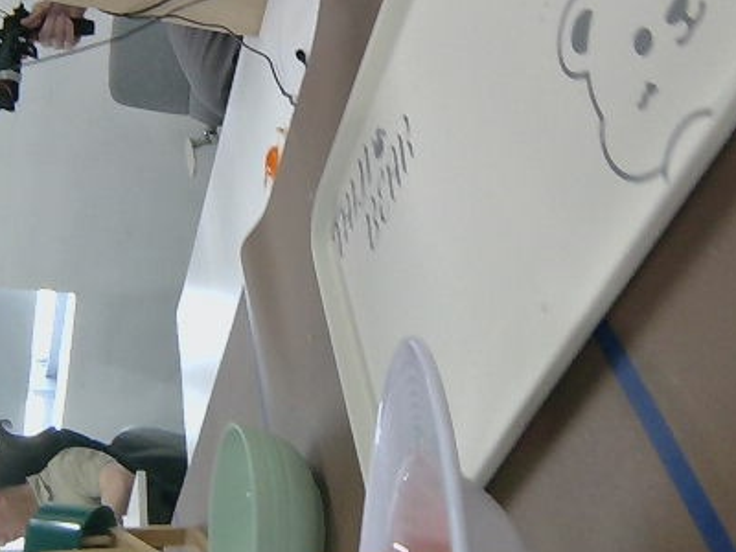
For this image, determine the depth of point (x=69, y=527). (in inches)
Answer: roughly 34.0 inches
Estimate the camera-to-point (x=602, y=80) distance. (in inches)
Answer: roughly 12.2 inches
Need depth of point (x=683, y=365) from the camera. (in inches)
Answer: roughly 10.5 inches
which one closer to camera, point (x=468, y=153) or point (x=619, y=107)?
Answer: point (x=619, y=107)
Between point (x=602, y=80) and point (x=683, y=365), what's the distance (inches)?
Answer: roughly 4.3 inches
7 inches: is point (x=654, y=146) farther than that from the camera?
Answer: yes
